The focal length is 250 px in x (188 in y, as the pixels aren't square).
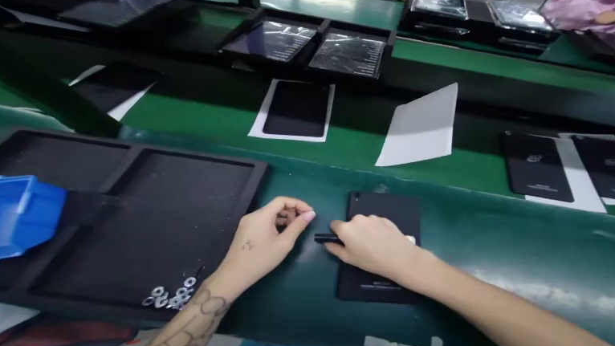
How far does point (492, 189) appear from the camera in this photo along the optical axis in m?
0.43

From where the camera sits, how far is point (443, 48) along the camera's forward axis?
66.8 cm

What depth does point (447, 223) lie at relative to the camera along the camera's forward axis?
1.315ft

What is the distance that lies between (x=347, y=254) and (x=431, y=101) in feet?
1.33

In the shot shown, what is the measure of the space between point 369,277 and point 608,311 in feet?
1.31

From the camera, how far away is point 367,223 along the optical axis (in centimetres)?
32.7

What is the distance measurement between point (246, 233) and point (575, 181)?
0.64 metres

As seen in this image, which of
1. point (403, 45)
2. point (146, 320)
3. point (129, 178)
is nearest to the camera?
point (146, 320)

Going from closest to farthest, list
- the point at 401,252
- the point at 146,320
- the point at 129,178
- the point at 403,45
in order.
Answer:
the point at 401,252, the point at 146,320, the point at 129,178, the point at 403,45

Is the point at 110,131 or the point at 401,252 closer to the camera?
the point at 401,252

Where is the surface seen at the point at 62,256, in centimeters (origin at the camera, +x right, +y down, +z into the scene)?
(-33.4, 15.1, 42.2)

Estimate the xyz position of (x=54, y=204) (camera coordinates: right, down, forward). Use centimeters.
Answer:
(-37.1, 6.1, 44.8)

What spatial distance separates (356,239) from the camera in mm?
320

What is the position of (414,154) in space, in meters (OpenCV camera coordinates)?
(0.182, -0.041, 0.402)

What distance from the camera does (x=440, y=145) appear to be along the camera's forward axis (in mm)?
373

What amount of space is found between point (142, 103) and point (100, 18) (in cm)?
38.6

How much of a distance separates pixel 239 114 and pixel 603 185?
31.71 inches

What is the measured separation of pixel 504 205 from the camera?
0.41 meters

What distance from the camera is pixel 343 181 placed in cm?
45.0

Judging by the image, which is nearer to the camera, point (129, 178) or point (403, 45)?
point (129, 178)

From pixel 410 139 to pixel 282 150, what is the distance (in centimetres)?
24.5

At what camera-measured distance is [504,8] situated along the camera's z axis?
67.0cm

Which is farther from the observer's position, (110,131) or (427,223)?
(110,131)
